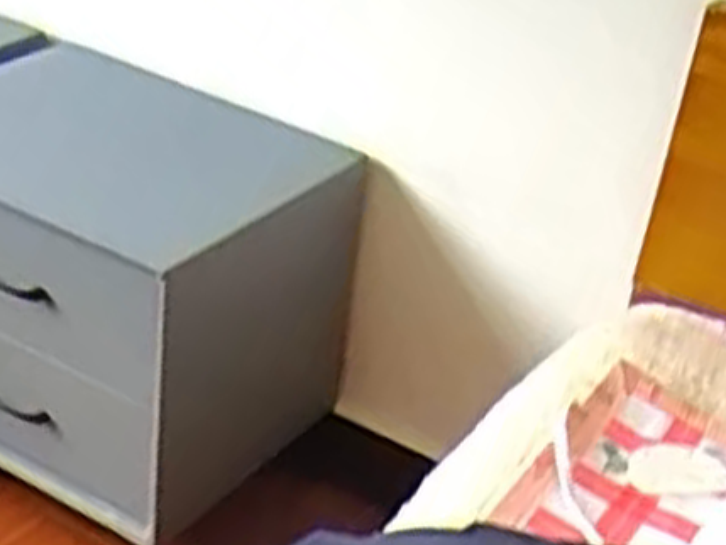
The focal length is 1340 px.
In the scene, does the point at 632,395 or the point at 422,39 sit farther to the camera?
the point at 422,39

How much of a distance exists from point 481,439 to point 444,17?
0.410 metres

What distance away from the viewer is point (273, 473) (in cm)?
170.7

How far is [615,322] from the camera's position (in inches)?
51.53

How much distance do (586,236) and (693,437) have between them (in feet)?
0.905

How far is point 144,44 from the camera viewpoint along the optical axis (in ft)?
5.581

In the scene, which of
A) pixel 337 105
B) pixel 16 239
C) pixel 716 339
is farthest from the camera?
pixel 337 105

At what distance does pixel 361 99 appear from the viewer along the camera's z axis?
144.8 centimetres

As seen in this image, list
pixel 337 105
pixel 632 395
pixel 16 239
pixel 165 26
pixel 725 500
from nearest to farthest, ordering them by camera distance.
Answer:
pixel 725 500
pixel 632 395
pixel 16 239
pixel 337 105
pixel 165 26

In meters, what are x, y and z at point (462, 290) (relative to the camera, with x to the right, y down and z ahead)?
(0.109, 0.020, 1.461)

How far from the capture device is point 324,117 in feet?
4.987

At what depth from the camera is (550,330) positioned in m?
1.372

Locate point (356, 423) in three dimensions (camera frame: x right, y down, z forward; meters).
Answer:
(-0.008, 0.184, 1.615)

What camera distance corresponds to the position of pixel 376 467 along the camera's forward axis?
162.3cm

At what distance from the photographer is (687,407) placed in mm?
1097

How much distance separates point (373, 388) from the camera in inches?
62.17

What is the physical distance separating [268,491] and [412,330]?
34.2 centimetres

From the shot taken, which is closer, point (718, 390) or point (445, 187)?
point (718, 390)

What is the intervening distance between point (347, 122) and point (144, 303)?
347 millimetres

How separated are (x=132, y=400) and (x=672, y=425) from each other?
1.795 feet

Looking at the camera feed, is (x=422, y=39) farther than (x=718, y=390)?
Yes

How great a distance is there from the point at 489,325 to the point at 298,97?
1.134 feet

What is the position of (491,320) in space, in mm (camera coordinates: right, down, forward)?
(138, 52, 1435)
